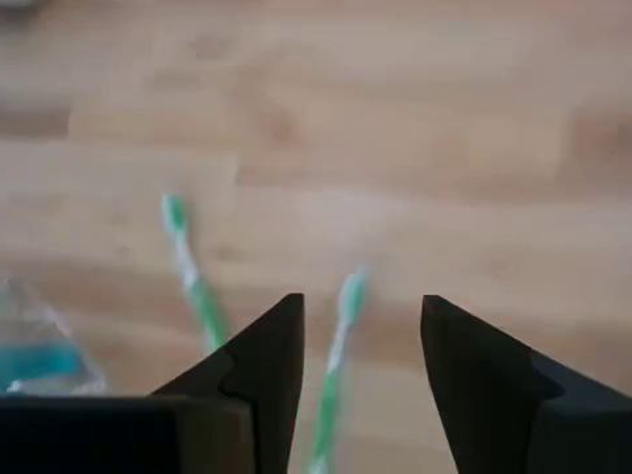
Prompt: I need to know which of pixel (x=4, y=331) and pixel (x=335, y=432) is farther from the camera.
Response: pixel (x=4, y=331)

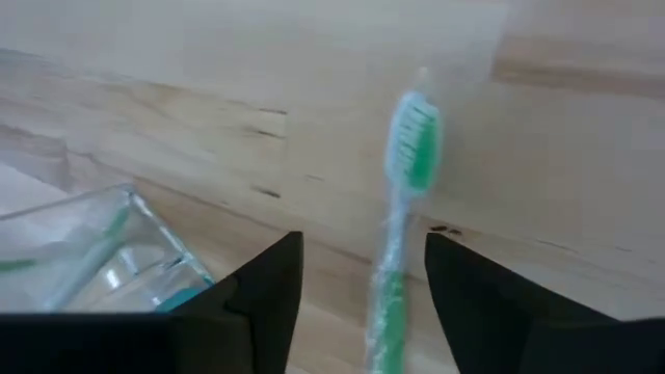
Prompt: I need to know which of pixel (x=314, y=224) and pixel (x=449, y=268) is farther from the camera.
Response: pixel (x=314, y=224)

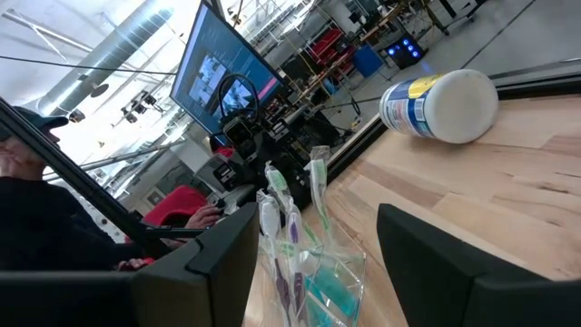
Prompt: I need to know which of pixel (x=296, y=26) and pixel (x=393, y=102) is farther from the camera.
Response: pixel (x=296, y=26)

